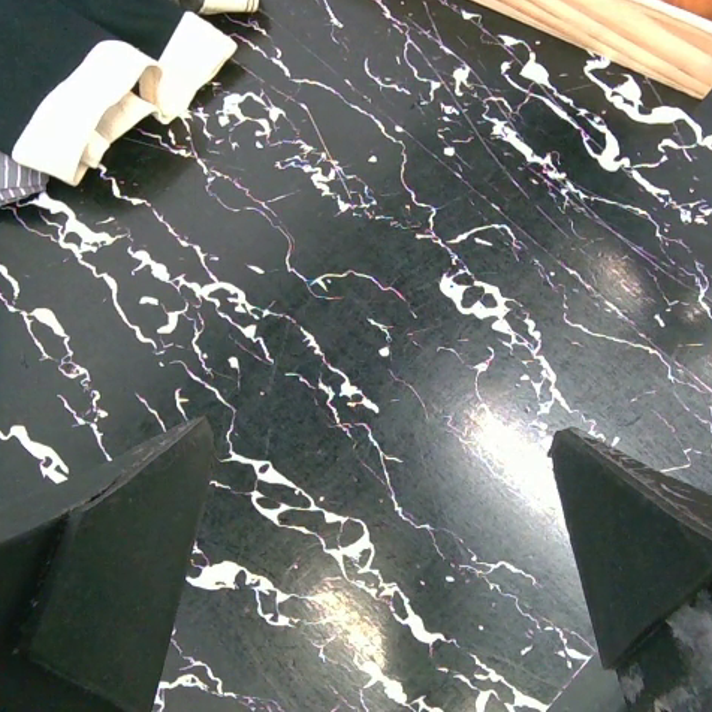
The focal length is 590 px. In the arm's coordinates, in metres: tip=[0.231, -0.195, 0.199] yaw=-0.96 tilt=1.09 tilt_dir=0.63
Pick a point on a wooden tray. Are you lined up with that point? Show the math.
Wooden tray: pixel (640, 32)
Going straight down, the gripper lands at: (402, 466)
Offset right in the image ≈ 0.143 m
Offset up in the image ≈ 0.257 m
Image right, in the arm's axes = (cos(yaw), sin(yaw)) = (cos(-0.96), sin(-0.96)) = (0.574, -0.819)
Image up, in the arm's axes = (-sin(yaw), cos(yaw)) = (0.819, 0.574)
Move = offset right × image right + offset up × image up = 0.143 × (0.574, -0.819) + 0.257 × (0.819, 0.574) = (0.293, 0.030) m
Target = tip + move = (0.231, -0.195) + (0.293, 0.030) = (0.524, -0.165) m
Distance to move = √(0.293² + 0.030²) = 0.295 m
Lined up (within 0.02 m)? 0.295 ≥ 0.02, so no
